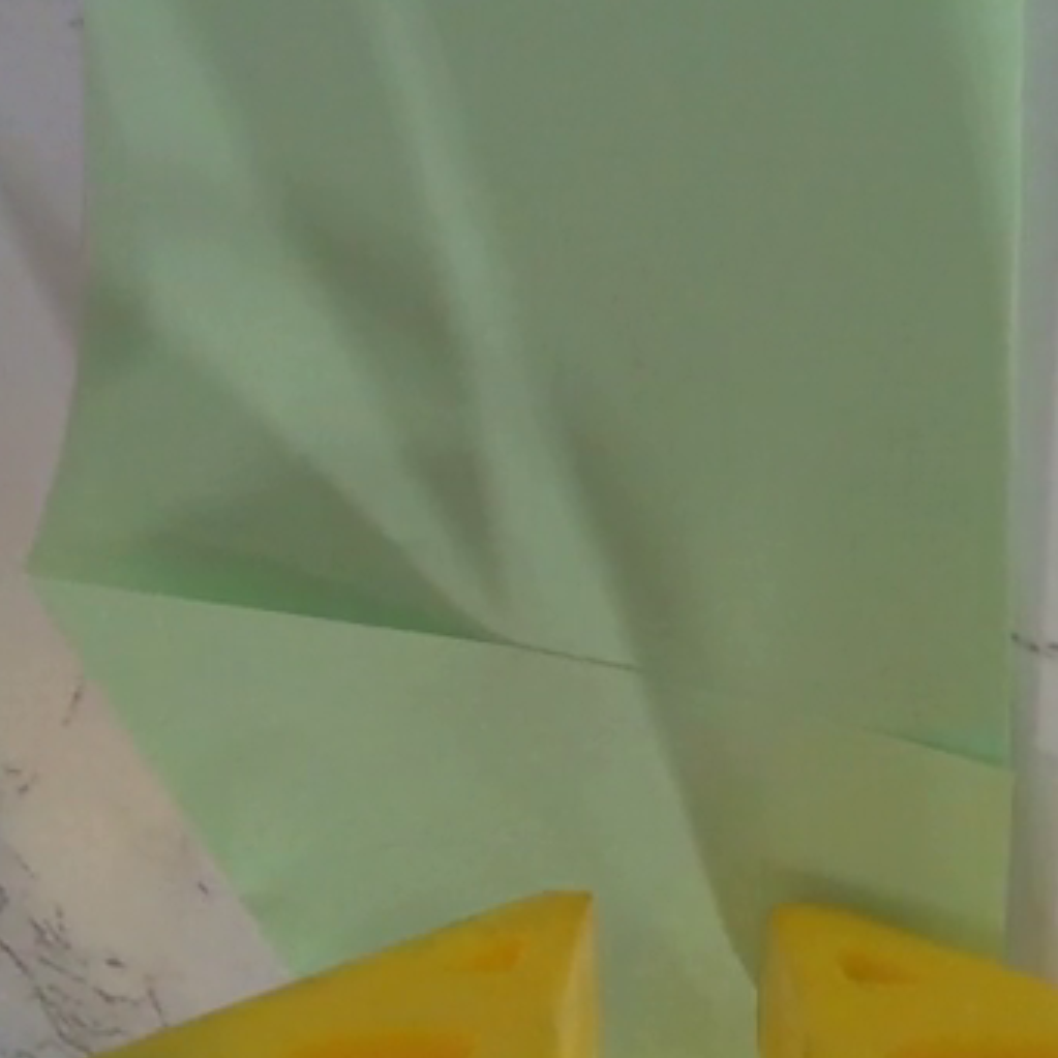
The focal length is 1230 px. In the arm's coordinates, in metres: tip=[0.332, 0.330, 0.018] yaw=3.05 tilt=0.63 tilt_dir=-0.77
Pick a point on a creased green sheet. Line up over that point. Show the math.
Creased green sheet: at (532, 497)
Where the gripper would land: (716, 940)
Offset right in the picture ≈ -0.016 m
Offset up in the picture ≈ 0.036 m
Picture right, in the arm's axes = (cos(yaw), sin(yaw)) = (cos(3.05), sin(3.05)) = (-0.996, 0.091)
Picture up, in the arm's axes = (-sin(yaw), cos(yaw)) = (-0.091, -0.996)
Move = offset right × picture right + offset up × picture up = -0.016 × (-0.996, 0.091) + 0.036 × (-0.091, -0.996) = (0.013, -0.037) m
Target = tip + move = (0.332, 0.330) + (0.013, -0.037) = (0.345, 0.293) m
Length of the move = √(0.013² + (-0.037)²) = 0.039 m
Lined up before the move (within 0.02 m)? 0.039 ≥ 0.02, so no
